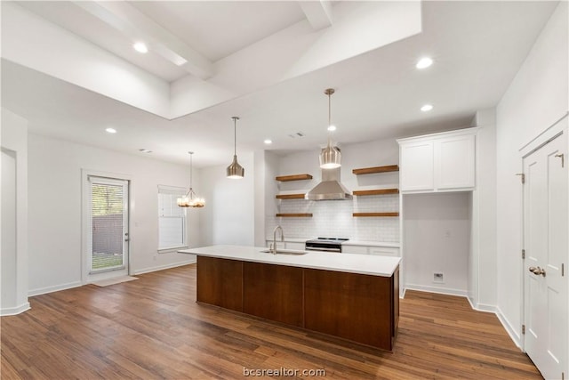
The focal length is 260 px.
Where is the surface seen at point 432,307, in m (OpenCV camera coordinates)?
(2.23, 1.77, 3.94)

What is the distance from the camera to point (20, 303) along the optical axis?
12.7ft

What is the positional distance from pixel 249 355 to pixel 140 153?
214 inches

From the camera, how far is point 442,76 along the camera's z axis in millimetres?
2828

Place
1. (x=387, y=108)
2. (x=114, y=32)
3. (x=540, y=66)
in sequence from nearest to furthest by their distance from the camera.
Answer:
(x=540, y=66), (x=114, y=32), (x=387, y=108)

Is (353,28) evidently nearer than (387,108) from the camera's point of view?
Yes

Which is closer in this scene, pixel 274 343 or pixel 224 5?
pixel 224 5

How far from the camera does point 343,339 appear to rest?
2943 millimetres

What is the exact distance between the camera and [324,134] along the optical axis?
16.3ft

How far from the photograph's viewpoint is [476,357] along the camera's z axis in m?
2.60

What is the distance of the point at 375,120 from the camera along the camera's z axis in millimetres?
4207

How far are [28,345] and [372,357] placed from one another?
3.71 meters

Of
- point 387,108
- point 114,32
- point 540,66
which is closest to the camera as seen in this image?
point 540,66

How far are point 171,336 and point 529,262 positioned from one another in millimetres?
3900

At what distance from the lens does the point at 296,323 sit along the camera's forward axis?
3.24m

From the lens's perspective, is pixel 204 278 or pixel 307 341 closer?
pixel 307 341

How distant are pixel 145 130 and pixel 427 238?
5396 mm

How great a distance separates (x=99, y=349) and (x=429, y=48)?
4.46m

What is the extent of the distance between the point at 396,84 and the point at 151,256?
6.69 meters

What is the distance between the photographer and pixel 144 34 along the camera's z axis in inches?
99.3

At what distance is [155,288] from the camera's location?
504 centimetres

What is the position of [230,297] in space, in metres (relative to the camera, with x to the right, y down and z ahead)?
(-0.79, 1.58, 3.84)

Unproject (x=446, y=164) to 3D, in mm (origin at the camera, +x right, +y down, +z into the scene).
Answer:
(2555, -406, 4117)
